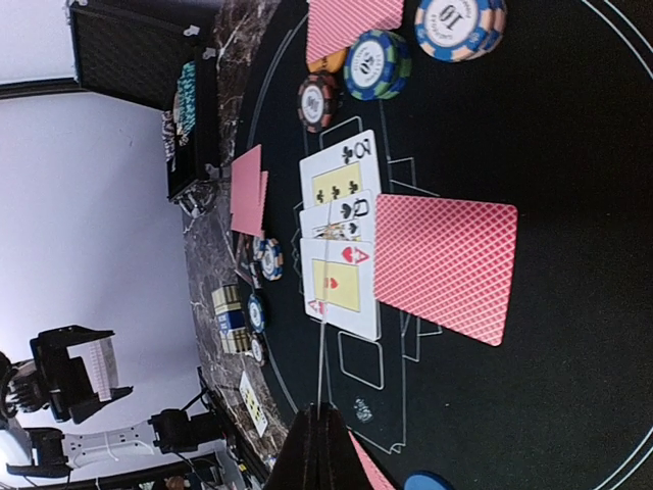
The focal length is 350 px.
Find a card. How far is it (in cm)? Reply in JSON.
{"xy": [337, 267], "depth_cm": 24.1}
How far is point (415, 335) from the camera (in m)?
0.183
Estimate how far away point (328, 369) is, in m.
0.267
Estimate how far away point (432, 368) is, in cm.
17.4
